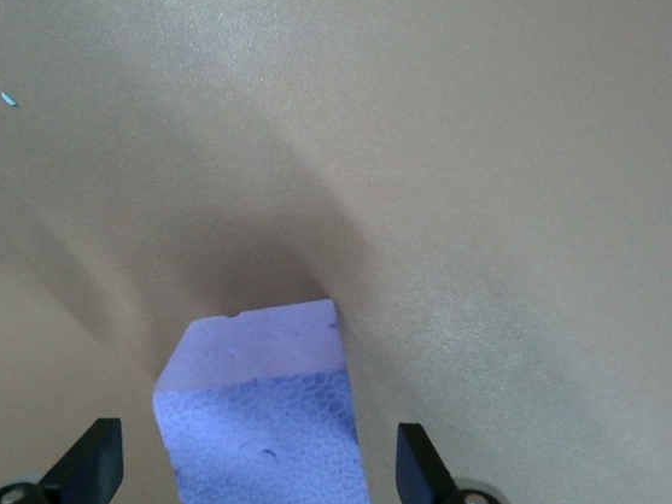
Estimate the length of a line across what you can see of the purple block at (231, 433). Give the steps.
Actual size ≈ 5.7 cm
Opposite edges: (165, 444), (352, 413)
Apparent size = √((352 - 165)² + (444 - 413)²) = 190 px
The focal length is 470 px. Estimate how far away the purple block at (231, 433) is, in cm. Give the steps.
Distance = focal length × actual size / apparent size = 470 × 5.7 / 190 = 14.1 cm
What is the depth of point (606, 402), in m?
0.199
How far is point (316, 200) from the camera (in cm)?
18.1
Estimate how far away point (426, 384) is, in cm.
19.9
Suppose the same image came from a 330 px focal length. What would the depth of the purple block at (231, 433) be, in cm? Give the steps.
Distance = focal length × actual size / apparent size = 330 × 5.7 / 190 = 9.9 cm
